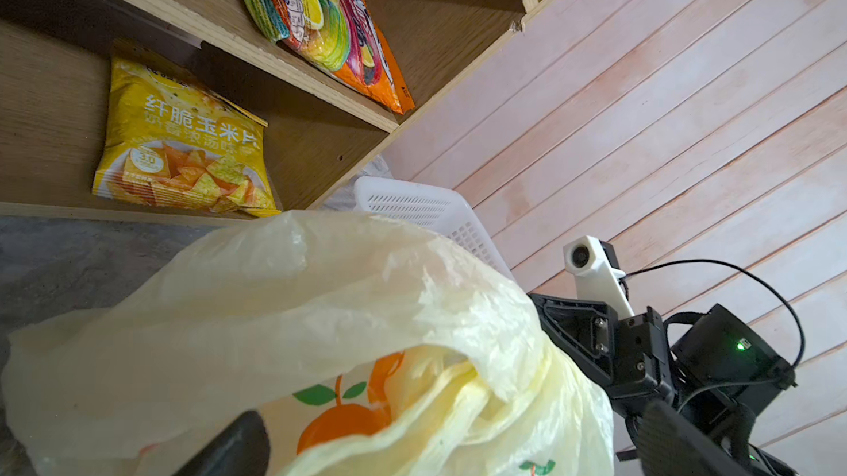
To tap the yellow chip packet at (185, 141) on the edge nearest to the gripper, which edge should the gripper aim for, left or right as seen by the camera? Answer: right
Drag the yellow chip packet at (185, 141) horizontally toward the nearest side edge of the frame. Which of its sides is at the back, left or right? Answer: right
